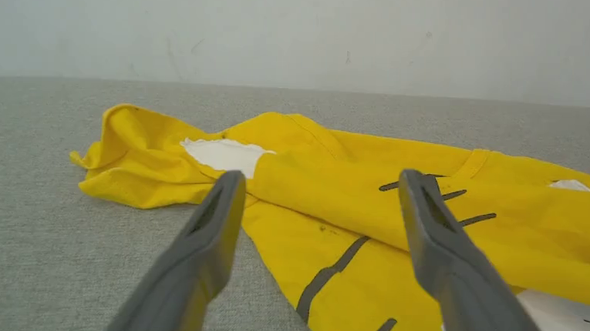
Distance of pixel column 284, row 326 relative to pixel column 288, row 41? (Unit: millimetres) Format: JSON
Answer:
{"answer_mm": 455}
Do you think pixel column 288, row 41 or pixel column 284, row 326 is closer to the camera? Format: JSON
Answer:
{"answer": "pixel column 284, row 326"}
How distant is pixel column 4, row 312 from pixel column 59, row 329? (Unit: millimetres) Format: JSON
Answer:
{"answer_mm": 30}
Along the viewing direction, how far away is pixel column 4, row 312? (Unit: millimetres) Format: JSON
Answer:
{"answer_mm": 194}
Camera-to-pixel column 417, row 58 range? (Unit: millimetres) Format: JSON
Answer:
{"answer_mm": 595}
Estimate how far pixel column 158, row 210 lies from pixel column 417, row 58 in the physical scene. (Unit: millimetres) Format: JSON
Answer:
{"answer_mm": 489}
